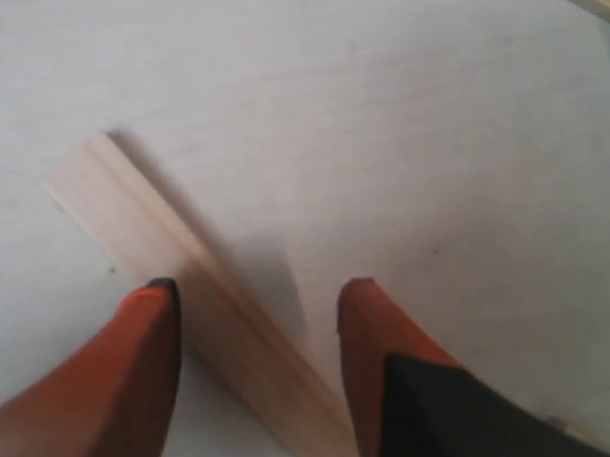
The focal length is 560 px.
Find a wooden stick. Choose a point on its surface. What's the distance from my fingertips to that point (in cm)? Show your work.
Where the fingertips would meet: pixel (266, 318), depth ≈ 12.0 cm
Wooden stick: pixel (97, 186), depth ≈ 13.1 cm
Ahead = object depth - fingertip depth = 13.1 - 12.0 = 1.1 cm
Right of the fingertips ≈ -3.9 cm
Down from the fingertips ≈ -2.8 cm
Distance = sqrt(ahead^2 + right^2 + down^2) = sqrt(1.1^2 + (-3.9)^2 + (-2.8)^2) = 4.9 cm
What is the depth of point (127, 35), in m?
0.137
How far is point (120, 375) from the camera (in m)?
0.079
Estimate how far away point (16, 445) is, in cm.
6.1
